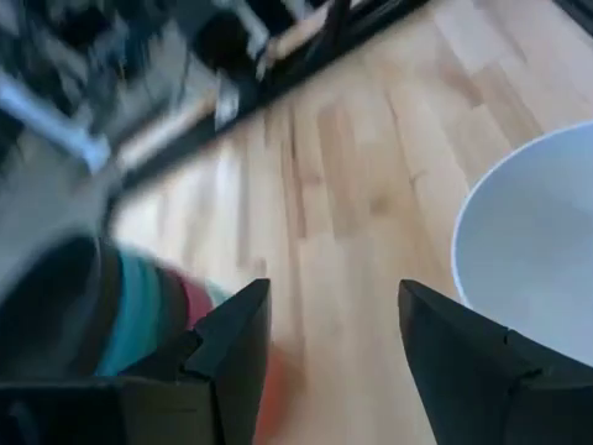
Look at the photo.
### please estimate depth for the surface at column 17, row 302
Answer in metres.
approximately 0.243 m

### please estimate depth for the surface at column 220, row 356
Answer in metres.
approximately 0.064 m

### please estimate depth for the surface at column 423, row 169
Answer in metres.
approximately 0.381 m

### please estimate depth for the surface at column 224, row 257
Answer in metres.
approximately 0.487 m

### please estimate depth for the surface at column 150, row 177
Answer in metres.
approximately 0.725 m

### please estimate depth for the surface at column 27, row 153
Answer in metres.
approximately 4.195 m

